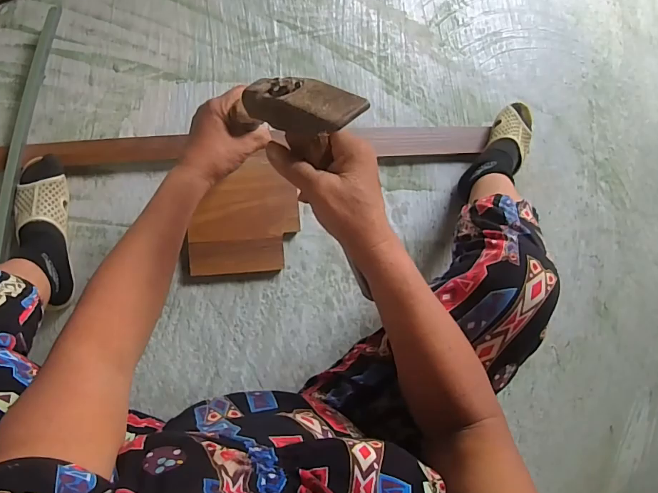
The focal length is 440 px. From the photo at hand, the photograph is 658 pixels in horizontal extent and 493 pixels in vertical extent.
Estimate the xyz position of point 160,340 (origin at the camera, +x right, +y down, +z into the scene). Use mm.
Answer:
(-243, 147, 612)

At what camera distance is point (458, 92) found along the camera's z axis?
32.06 inches

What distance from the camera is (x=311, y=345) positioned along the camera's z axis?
679 mm

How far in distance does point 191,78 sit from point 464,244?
49.0 centimetres

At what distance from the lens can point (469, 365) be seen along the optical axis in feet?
1.15

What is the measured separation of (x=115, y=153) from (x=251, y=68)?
0.27 metres

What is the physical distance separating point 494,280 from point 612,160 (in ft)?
2.87

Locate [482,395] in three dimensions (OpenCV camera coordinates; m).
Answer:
(0.137, 0.129, 0.347)

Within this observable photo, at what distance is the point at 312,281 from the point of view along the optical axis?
68.7cm

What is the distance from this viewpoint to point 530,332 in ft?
1.30

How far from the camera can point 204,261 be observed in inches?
24.26

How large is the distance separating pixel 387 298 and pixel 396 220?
0.40 meters

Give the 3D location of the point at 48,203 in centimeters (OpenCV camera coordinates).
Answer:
(-39.0, -5.1, 52.3)

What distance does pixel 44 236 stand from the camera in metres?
0.51

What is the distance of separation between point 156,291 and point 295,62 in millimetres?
502

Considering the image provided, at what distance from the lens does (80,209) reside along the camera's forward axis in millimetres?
580

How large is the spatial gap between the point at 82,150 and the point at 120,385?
409mm

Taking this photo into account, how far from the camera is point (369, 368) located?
0.46 meters
